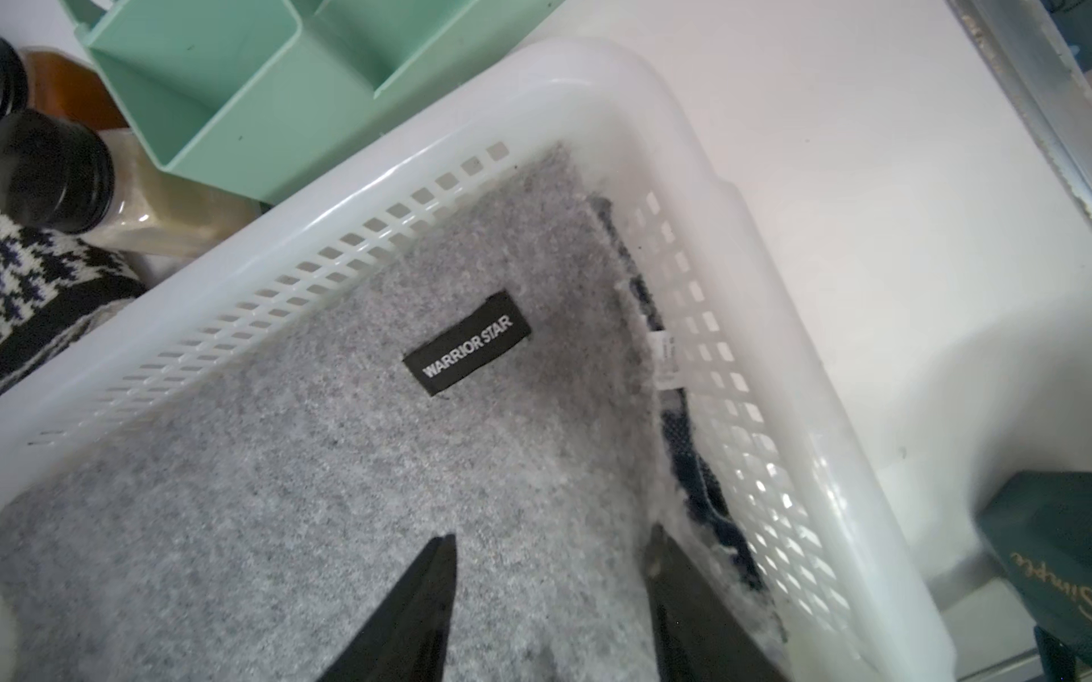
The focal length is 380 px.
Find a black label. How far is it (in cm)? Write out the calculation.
Pixel: (495, 328)
Opposite edges: (418, 380), (518, 310)
Size in the image = √((518 − 418)² + (380 − 310)²) = 122 px
Physical size ≈ 4.7 cm
Distance = focal length × physical size / size in the image = 380 × 4.7 / 122 = 14.6 cm
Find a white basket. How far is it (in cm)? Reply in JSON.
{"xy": [574, 93], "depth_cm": 11.3}
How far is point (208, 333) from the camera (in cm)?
15.7
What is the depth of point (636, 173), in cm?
11.8
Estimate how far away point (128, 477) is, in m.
0.163
